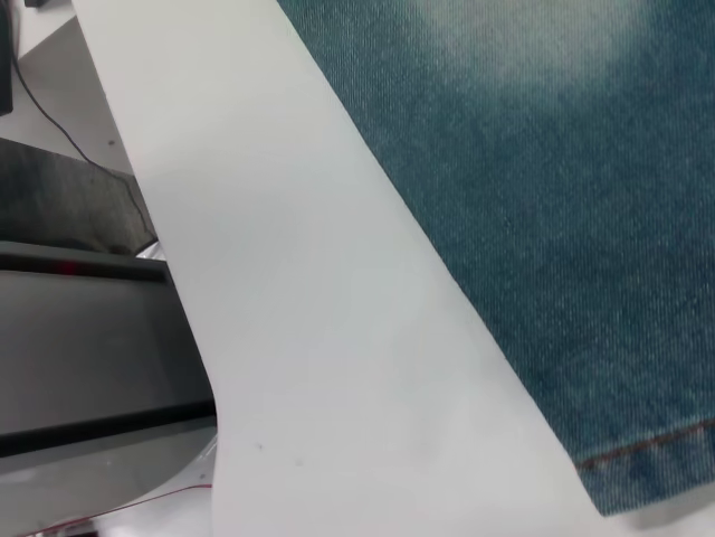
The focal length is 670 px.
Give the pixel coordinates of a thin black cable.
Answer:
[62,129]

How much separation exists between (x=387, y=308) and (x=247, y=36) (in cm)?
12.3

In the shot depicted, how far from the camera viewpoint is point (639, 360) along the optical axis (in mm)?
199

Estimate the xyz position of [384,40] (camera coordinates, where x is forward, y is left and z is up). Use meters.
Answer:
(0.239, -0.007, 0.081)

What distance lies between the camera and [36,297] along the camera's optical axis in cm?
54.6

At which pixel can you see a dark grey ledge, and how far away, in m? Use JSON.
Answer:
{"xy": [91, 337], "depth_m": 0.569}

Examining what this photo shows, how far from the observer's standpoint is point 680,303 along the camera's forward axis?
19.5 centimetres

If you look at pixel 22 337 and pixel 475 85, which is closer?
pixel 475 85

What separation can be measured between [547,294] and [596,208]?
0.097 ft

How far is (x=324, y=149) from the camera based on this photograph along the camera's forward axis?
251 mm

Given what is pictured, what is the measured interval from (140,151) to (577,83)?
0.179 m

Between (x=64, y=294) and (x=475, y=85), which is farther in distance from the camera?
(x=64, y=294)

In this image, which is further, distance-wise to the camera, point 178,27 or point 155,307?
point 155,307

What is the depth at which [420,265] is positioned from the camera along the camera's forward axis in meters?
0.232

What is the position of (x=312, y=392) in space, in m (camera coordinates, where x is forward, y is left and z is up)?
(0.246, 0.019, -0.044)

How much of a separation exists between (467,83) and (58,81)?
21.69 inches

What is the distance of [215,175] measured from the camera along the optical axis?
271mm

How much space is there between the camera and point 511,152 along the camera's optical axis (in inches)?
8.58

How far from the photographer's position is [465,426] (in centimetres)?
22.1

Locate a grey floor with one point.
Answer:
[67, 201]
